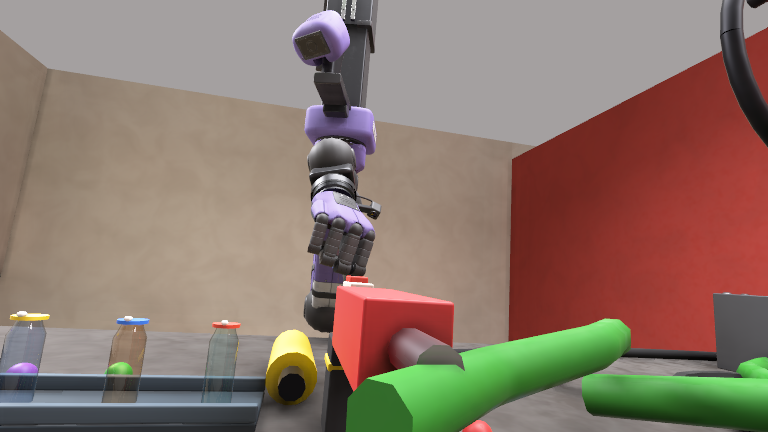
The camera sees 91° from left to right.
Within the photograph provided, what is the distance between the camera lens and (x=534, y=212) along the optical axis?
187.47 inches

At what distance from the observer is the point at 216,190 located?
14.699 ft

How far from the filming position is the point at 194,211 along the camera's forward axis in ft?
14.420

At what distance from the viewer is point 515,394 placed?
18.4 centimetres

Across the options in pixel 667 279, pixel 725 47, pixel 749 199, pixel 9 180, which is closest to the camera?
pixel 725 47

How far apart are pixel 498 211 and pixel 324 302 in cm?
485.9

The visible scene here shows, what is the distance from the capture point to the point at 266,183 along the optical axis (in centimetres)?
461.9

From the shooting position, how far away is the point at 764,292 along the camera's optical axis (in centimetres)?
234.0

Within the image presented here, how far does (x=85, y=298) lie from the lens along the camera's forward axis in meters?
4.038

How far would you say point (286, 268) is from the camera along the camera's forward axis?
4535 millimetres

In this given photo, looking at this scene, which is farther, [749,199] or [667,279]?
[667,279]

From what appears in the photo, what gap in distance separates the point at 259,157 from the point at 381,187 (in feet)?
5.139

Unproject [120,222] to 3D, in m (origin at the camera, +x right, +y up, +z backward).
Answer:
(-2.940, -0.073, -4.210)

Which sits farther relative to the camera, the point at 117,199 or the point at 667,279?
the point at 117,199

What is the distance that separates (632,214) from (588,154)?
0.875 m

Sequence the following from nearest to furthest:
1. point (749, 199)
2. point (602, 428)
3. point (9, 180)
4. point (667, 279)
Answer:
point (602, 428)
point (749, 199)
point (667, 279)
point (9, 180)

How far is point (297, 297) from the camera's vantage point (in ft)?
14.820

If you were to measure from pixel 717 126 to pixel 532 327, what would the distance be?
109.46 inches

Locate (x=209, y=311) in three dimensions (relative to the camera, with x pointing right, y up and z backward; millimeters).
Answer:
(-1982, -1085, -4286)

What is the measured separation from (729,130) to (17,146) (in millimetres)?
6374

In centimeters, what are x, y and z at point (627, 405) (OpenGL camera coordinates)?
(20.7, -16.1, -32.0)

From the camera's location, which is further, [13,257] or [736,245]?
[13,257]

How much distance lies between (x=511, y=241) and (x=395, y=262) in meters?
1.673
